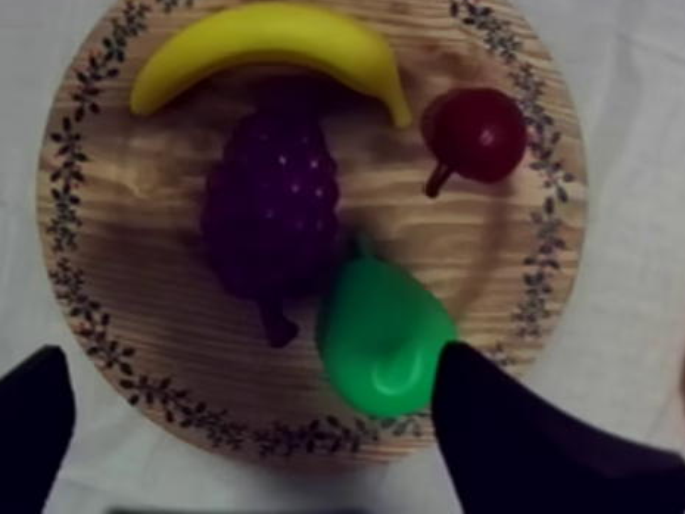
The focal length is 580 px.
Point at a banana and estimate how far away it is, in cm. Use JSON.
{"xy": [265, 43], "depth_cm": 25.9}
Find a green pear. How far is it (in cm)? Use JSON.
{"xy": [383, 336], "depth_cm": 23.9}
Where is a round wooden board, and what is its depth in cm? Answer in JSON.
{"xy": [67, 167], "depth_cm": 30.4}
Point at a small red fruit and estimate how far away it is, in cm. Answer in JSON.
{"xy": [476, 128], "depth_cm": 25.0}
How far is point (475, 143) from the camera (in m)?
0.252
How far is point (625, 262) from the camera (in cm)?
28.2
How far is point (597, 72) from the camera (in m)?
0.278
